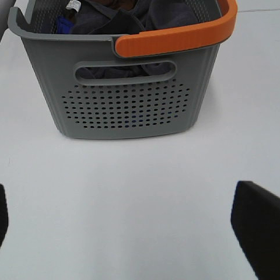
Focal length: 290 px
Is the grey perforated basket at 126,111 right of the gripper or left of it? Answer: right
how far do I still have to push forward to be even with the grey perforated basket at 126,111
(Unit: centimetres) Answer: 27.7 cm
